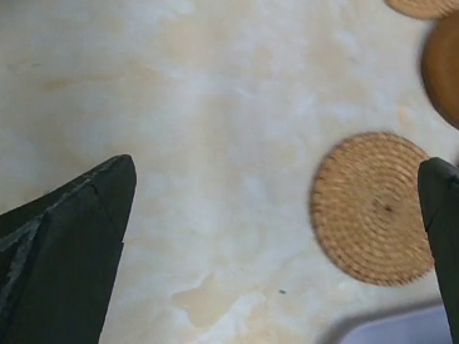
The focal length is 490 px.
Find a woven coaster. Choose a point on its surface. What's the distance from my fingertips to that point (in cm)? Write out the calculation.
Where the fingertips would meet: pixel (276, 170), depth ~ 14.9 cm
Woven coaster: pixel (365, 206), depth ~ 34.4 cm
Forward = object depth - fingertip depth = 34.4 - 14.9 = 19.5 cm
Right of the fingertips ~ 6.4 cm
Down from the fingertips ~ 5.0 cm
Straight-line distance = sqrt(forward**2 + right**2 + down**2) = sqrt(19.5**2 + 6.4**2 + 5.0**2) = 21.1 cm
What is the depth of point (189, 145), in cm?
32.9
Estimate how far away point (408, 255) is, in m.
0.343
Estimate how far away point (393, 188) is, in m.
0.353
